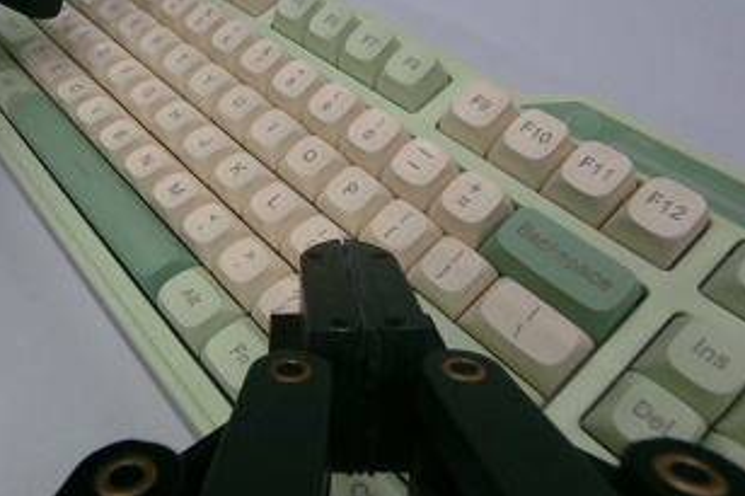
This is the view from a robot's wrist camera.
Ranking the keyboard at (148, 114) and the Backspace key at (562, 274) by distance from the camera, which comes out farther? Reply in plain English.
Between the keyboard at (148, 114) and the Backspace key at (562, 274), the object deeper in the scene is the keyboard.
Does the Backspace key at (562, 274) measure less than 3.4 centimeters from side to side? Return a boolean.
True
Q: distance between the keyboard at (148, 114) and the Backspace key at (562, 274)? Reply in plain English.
The real-world distance between the keyboard at (148, 114) and the Backspace key at (562, 274) is approximately 14.7 centimeters.
